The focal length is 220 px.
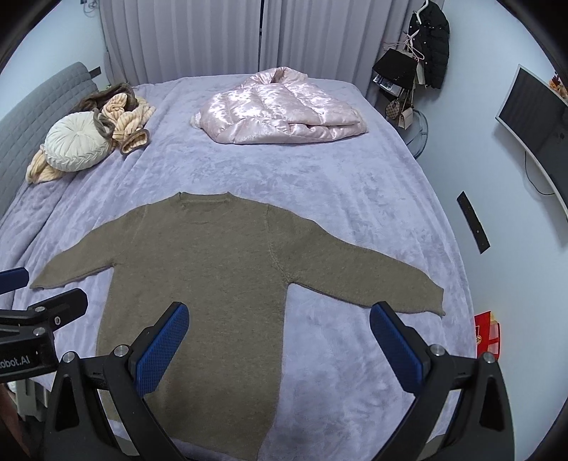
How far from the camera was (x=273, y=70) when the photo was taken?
88.2cm

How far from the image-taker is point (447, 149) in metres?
1.096

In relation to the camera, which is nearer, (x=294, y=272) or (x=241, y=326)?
(x=241, y=326)

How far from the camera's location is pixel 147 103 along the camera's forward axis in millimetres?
783

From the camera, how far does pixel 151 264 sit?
0.426m

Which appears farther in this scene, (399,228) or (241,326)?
(399,228)

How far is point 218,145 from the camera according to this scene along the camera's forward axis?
659 mm

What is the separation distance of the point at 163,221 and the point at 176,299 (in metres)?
0.204

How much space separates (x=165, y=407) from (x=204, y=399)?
83 mm

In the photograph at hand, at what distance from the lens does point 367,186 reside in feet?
1.846

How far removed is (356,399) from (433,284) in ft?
1.027

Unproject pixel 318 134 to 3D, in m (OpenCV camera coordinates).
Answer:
(0.134, -0.351, 0.650)

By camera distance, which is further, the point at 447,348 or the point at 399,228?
the point at 399,228

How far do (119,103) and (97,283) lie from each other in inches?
31.79

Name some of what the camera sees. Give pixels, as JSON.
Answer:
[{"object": "monitor", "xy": [533, 121]}]

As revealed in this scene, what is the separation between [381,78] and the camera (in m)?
1.193

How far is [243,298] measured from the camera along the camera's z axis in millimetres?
403

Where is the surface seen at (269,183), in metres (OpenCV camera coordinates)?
(-0.020, -0.150, 0.551)
